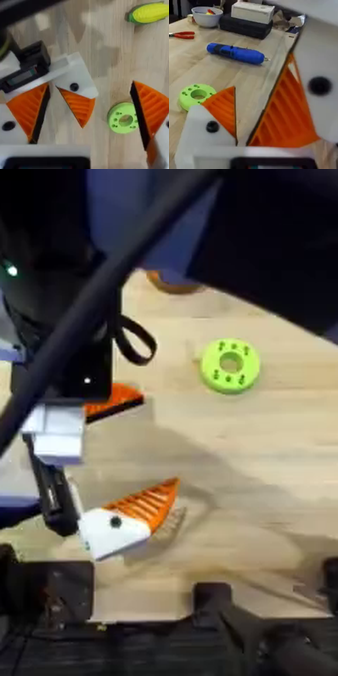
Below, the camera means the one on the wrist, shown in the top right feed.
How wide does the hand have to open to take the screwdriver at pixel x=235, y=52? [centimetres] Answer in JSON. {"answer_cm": 4.4}
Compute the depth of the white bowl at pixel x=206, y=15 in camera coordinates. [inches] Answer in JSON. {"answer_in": 30.9}
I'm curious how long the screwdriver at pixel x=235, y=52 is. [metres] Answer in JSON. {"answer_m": 0.207}
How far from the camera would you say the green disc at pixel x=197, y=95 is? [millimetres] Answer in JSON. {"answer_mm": 424}
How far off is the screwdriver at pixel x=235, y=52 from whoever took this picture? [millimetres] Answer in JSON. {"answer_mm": 579}
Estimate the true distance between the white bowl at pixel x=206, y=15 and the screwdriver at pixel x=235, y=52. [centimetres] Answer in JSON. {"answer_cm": 32.5}
